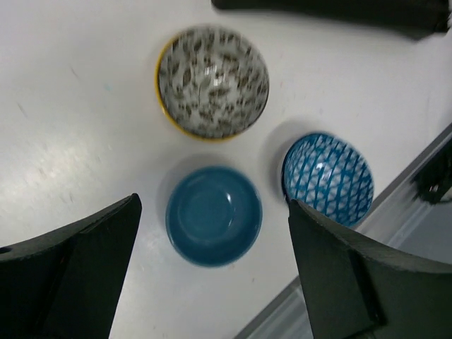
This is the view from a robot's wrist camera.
how wide the plain blue bowl at (x=214, y=210) is? I need it in cm. Answer: 11.5 centimeters
How far into the scene is the blue-patterned bowl at (x=327, y=174), counting from the camera? I need it in cm. Answer: 38.0 centimeters
